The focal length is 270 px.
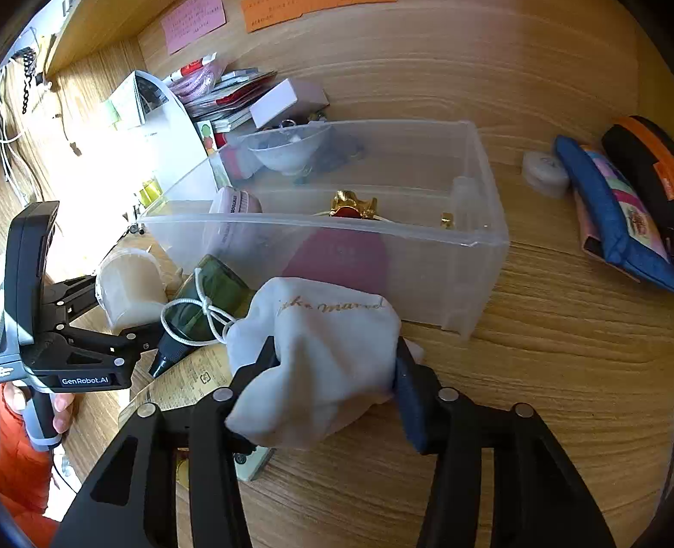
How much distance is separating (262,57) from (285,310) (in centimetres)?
36.7

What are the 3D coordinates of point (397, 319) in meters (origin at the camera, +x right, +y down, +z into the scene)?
(0.027, 0.020, 0.114)

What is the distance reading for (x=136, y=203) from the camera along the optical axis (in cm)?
37.6

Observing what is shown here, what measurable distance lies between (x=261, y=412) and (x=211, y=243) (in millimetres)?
125

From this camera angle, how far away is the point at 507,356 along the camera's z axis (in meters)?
0.13

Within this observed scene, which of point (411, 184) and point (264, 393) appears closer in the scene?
point (264, 393)

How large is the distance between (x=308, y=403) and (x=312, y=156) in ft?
0.80

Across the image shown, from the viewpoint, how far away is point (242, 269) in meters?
0.18

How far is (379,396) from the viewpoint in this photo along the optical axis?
0.10m

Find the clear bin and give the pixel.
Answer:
(445,247)

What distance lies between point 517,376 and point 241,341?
0.486ft

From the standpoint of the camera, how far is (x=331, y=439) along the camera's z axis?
11.7cm

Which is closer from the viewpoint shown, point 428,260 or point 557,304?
point 428,260

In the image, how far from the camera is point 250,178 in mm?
304

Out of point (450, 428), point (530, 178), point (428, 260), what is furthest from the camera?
point (530, 178)

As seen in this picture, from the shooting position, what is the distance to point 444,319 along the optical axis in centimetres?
13.9

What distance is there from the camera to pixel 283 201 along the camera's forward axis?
27.9 cm

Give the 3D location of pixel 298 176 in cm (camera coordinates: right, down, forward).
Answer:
(-4.4, -11.3, 28.9)
